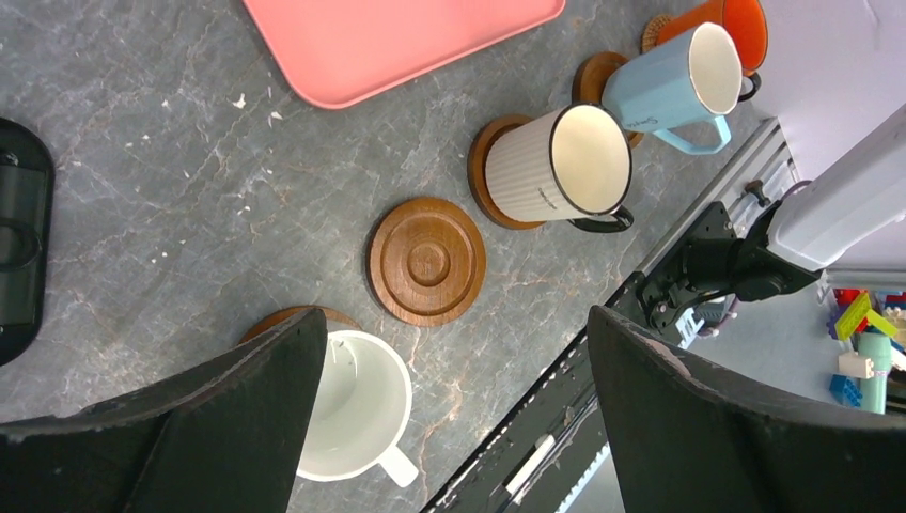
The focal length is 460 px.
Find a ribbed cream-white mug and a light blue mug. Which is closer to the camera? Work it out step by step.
Ribbed cream-white mug: at (558, 168), depth: about 37.4 cm
Light blue mug: at (671, 90), depth: about 41.5 cm
Compare the depths: 37.4 < 41.5
Closer to the camera: ribbed cream-white mug
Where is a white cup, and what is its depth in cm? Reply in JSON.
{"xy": [363, 401], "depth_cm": 33.4}
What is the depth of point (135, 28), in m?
0.30
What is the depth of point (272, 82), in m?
0.34
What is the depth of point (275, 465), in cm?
10.7
